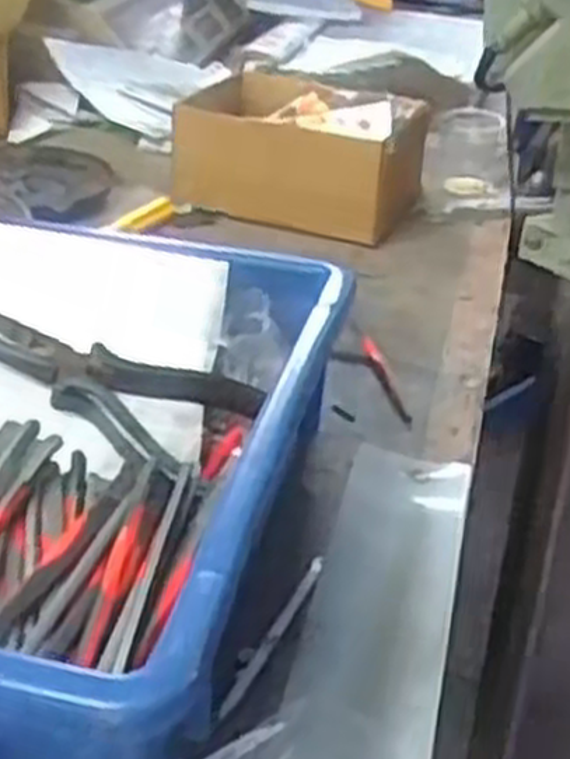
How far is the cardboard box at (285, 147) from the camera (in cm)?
76.3
